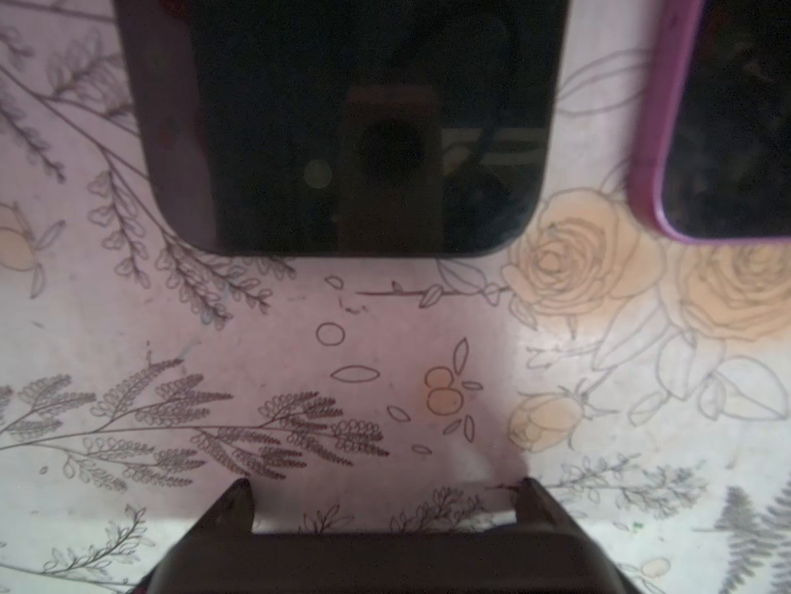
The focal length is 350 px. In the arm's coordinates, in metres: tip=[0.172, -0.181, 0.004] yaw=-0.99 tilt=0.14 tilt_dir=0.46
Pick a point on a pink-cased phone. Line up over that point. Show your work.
Pink-cased phone: pixel (652, 125)
Going straight down, the gripper lands at: (382, 491)
Error right in the image ~ 0.050 m
Error up in the image ~ 0.086 m
Image right, in the arm's axes = (cos(yaw), sin(yaw)) = (cos(-0.99), sin(-0.99)) = (0.549, -0.836)
Image up, in the arm's axes = (-sin(yaw), cos(yaw)) = (0.836, 0.549)
Move = error right * image right + error up * image up = 0.050 * (0.549, -0.836) + 0.086 * (0.836, 0.549) = (0.099, 0.005) m
New position = tip + move = (0.172, -0.181) + (0.099, 0.005) = (0.271, -0.176) m
Distance to move = sqrt(0.099**2 + 0.005**2) = 0.099 m
Lined up before the move (within 0.02 m)? 0.099 >= 0.02, so no
